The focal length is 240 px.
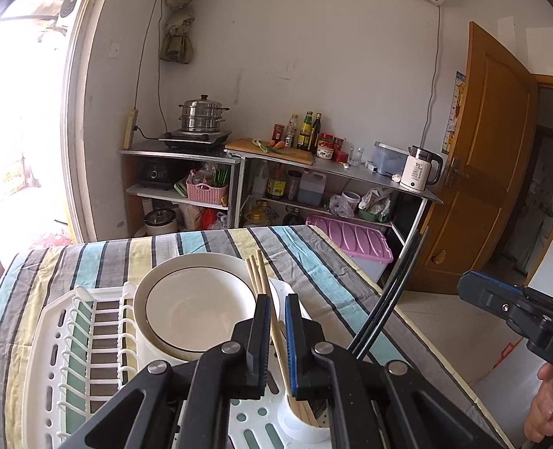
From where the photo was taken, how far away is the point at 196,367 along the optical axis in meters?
0.066

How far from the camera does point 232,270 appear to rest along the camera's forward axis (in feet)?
0.913

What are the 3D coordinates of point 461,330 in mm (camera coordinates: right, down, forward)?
(1318, 730, 1188)

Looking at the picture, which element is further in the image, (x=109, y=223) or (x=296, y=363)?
(x=109, y=223)

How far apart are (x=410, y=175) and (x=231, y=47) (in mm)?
1391

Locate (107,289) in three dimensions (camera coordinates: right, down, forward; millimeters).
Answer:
(-256, 93, 285)

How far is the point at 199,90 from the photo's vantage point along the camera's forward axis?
140.5 centimetres

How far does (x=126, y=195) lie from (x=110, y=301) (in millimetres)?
1284

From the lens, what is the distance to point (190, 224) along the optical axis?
1571mm

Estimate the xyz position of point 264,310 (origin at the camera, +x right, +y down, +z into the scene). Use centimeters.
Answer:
(-0.5, 3.9, 10.4)

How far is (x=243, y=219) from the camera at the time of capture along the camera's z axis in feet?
4.855

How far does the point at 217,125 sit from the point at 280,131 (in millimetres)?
409

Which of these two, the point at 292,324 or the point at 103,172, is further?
the point at 103,172

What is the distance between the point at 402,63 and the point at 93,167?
6.485 ft

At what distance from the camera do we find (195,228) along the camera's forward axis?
5.176 feet

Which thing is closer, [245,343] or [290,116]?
[245,343]

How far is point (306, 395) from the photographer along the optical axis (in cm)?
6.2

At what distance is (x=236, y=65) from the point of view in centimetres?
132.9

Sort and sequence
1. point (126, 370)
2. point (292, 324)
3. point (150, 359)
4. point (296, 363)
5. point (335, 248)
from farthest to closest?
point (335, 248)
point (150, 359)
point (126, 370)
point (292, 324)
point (296, 363)

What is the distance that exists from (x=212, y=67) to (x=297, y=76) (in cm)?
57.6

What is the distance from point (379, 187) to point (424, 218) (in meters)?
0.355

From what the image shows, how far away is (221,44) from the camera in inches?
49.44

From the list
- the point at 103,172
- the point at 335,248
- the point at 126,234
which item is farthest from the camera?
the point at 126,234
